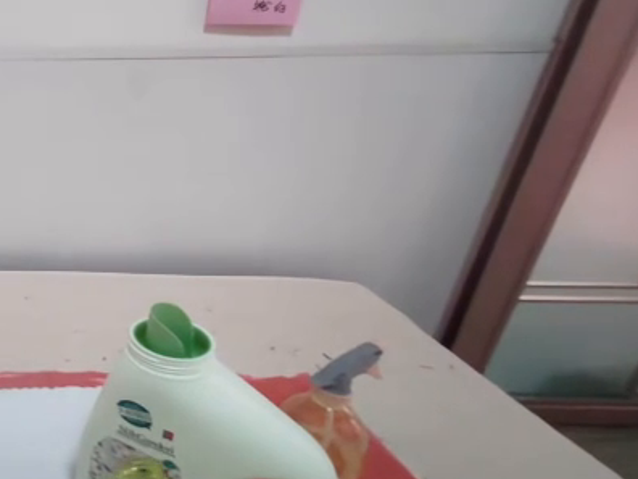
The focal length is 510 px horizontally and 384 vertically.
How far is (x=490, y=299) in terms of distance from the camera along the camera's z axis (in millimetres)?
1295

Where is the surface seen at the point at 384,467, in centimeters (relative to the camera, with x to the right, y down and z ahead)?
(4.6, 29.4, 66.6)

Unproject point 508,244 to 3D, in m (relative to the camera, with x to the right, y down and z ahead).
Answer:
(0.282, 0.003, 1.229)

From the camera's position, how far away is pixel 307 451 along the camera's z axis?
0.418 metres

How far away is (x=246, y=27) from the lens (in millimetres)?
816

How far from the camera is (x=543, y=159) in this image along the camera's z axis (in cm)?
114.2

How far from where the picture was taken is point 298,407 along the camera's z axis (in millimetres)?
643

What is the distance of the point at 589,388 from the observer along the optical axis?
1636 millimetres

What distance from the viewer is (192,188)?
109.5 cm

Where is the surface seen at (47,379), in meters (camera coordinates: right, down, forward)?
(-0.287, 0.239, 0.593)

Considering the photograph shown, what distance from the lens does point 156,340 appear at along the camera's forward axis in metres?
0.368

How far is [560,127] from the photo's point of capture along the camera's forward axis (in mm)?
1096
